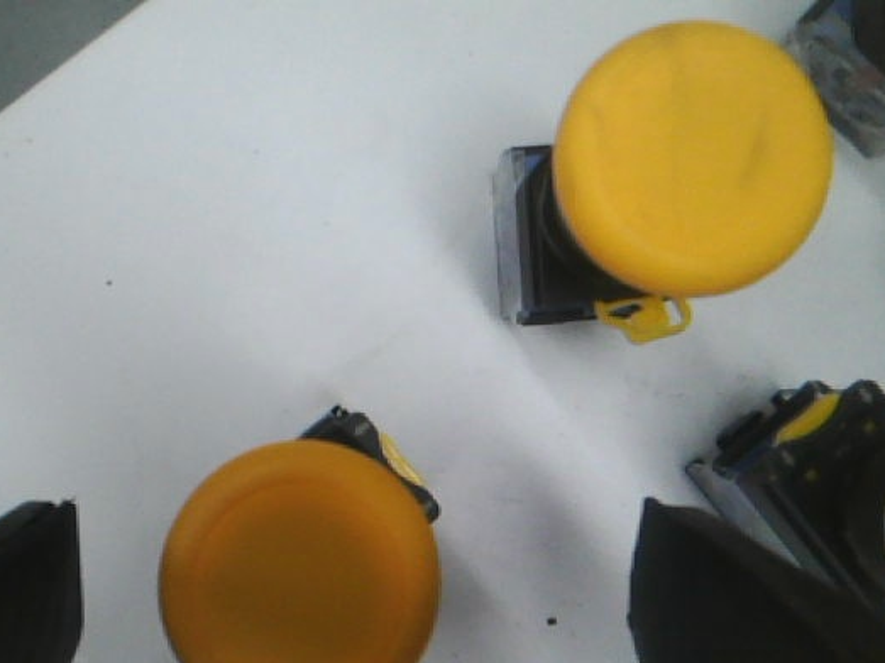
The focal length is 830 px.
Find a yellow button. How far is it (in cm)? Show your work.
Location: (692, 156)
Edges: (554, 158), (831, 158)
Apparent span = 831 − 554 = 277 px
True span ≈ 3.8 cm
Distance from the camera = focal length × true span ÷ apparent span = 830 × 3.8 ÷ 277 = 11.4 cm
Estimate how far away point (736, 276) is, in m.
0.114
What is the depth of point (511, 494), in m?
0.185
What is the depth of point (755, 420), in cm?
17.8
